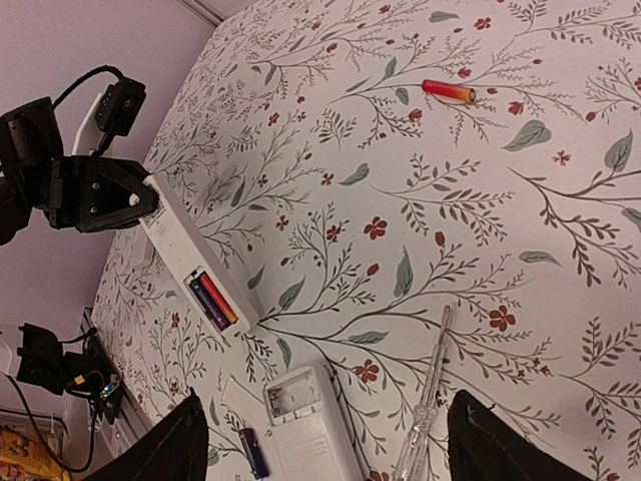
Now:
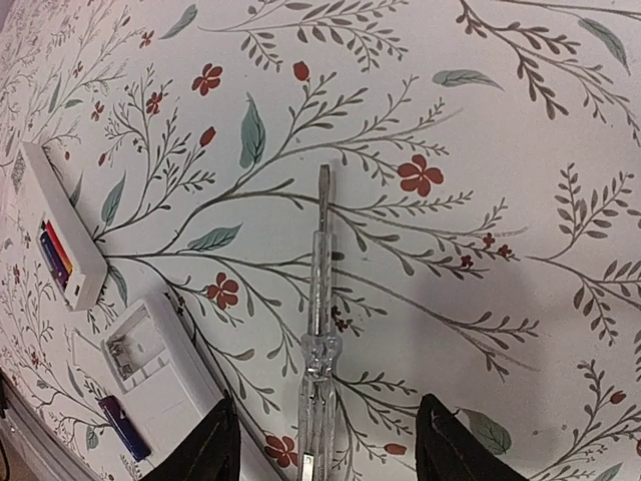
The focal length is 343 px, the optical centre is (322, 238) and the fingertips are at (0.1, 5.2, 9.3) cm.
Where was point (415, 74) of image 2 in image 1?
[508, 252]
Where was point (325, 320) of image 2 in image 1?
[431, 398]
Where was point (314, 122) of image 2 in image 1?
[444, 276]
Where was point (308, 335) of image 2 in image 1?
[420, 405]
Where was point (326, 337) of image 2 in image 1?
[429, 408]
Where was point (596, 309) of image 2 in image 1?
[601, 412]
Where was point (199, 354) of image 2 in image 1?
[340, 408]
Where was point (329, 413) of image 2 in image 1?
[419, 457]
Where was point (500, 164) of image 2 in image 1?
[550, 316]
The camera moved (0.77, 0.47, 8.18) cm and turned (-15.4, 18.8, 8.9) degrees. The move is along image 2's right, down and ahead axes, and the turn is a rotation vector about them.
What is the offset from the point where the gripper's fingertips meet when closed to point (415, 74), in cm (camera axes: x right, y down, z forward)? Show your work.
In image 1: (508, 252)
Lens distortion: too large to triangulate
Depth by eye ≈ 10.9 cm
Right of the camera ≈ 3.3 cm
Down from the camera ≈ -5.8 cm
From the fingertips = (right, down, depth) − fingertips = (3.3, -5.8, 10.9) − (0.1, 5.2, 9.3) = (3.2, -11.0, 1.6) cm
Between the fingers? no
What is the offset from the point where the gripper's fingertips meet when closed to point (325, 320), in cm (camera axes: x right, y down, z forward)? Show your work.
In image 1: (431, 398)
Lens distortion: too large to triangulate
Depth by eye ≈ 11.3 cm
Right of the camera = (x − centre x) × depth ÷ focal length = (325 − 322) × 11.3 ÷ 343 = 0.1 cm
Down from the camera = (y − centre y) × depth ÷ focal length = (320 − 238) × 11.3 ÷ 343 = 2.7 cm
From the fingertips = (right, down, depth) − fingertips = (0.1, 2.7, 11.3) − (0.1, 5.2, 9.3) = (0.0, -2.5, 2.0) cm
Between the fingers? no
